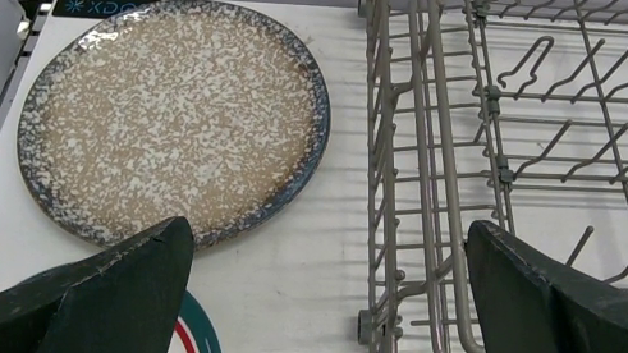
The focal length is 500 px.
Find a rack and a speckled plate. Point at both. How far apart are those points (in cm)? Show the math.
Rack: at (563, 99), depth ≈ 49.8 cm
Speckled plate: at (184, 108), depth ≈ 46.9 cm
Gap in the image plane ≈ 36.8 cm
Depth gap = 49.8 − 46.9 = 2.9 cm
Total distance = √(gap in the image plane² + depth gap²) = √(36.8² + 2.9²) = 36.9 cm
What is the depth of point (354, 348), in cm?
38.4
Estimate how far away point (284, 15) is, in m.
0.543
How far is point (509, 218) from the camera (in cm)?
43.5
